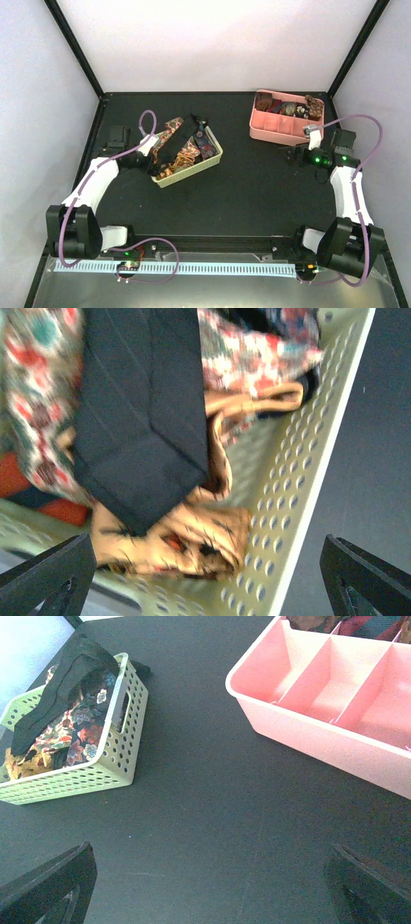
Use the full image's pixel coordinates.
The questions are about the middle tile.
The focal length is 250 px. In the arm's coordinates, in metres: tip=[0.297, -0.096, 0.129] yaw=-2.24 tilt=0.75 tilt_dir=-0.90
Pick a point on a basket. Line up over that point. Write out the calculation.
Basket: at (301, 469)
Where the gripper would land: (183, 543)
Error right in the image ≈ 0.081 m
Error up in the image ≈ 0.051 m
Image right, in the arm's axes = (cos(yaw), sin(yaw)) = (cos(-2.24), sin(-2.24)) = (-0.620, -0.784)
Image up, in the arm's axes = (-sin(yaw), cos(yaw)) = (0.784, -0.620)
Move = error right · image right + error up · image up = 0.081 · (-0.620, -0.784) + 0.051 · (0.784, -0.620) = (-0.010, -0.095) m
Target = tip + move = (0.297, -0.096) + (-0.010, -0.095) = (0.287, -0.191) m
Length of the move = √((-0.010)² + (-0.095)²) = 0.096 m
Lined up before moving (within 0.02 m)? 0.096 ≥ 0.02, so no
